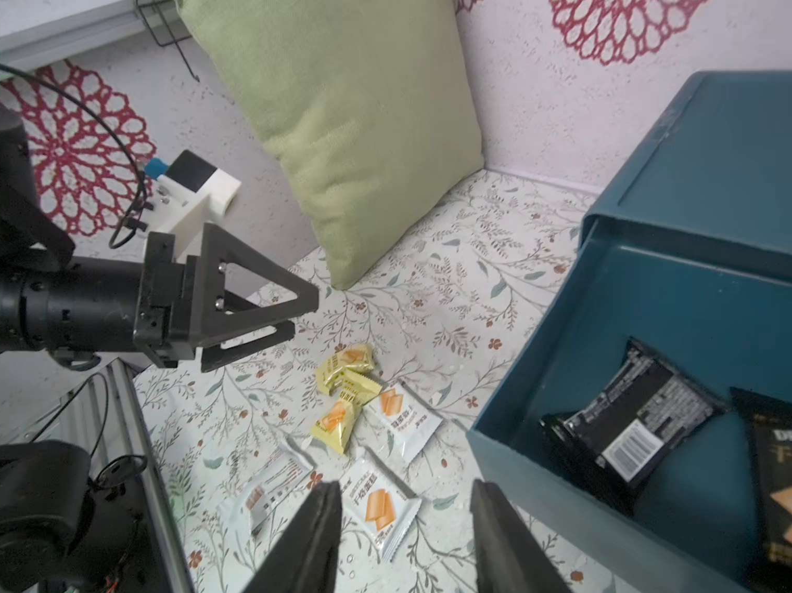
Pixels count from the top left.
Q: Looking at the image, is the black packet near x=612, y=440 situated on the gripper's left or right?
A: From what I can see, right.
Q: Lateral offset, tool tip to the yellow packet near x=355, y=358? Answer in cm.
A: 6.6 cm left to line up with the yellow packet near x=355, y=358.
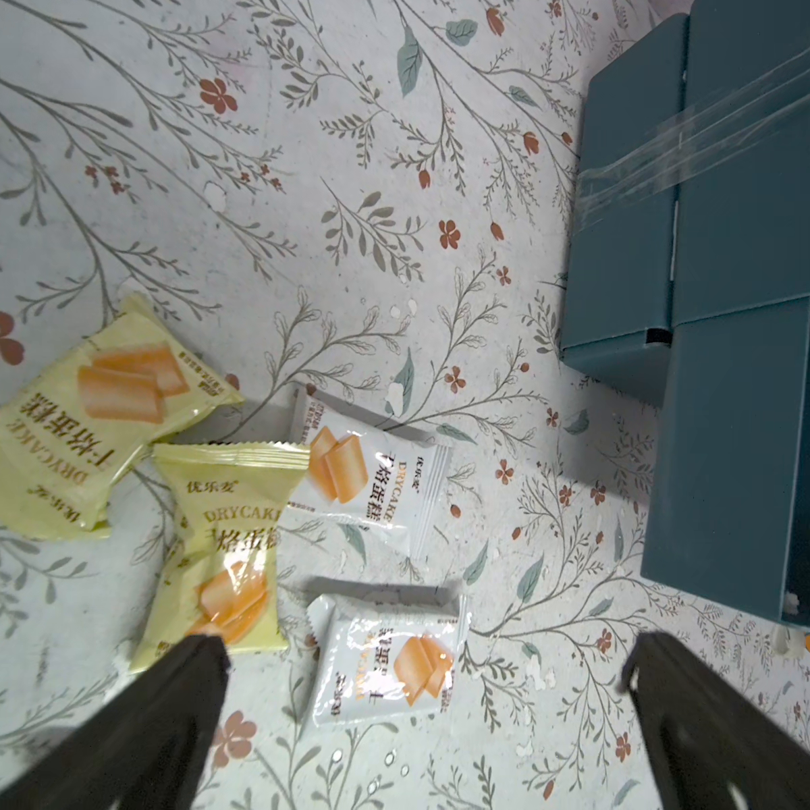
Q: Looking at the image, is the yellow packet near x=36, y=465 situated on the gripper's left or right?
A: From what I can see, left.
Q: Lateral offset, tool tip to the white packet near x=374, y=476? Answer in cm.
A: 3.0 cm left to line up with the white packet near x=374, y=476.
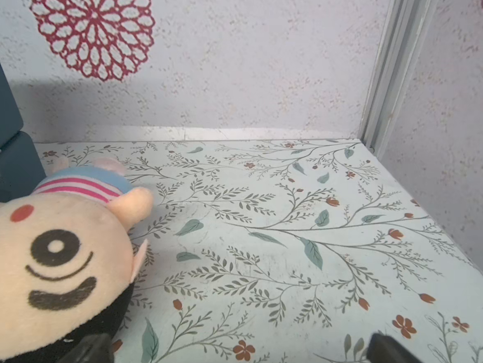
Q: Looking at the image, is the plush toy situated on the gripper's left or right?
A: From what I can see, left.
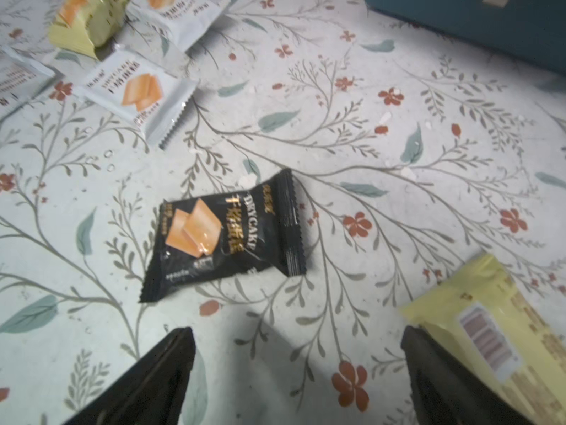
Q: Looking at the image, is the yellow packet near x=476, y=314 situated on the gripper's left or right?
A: From what I can see, right.
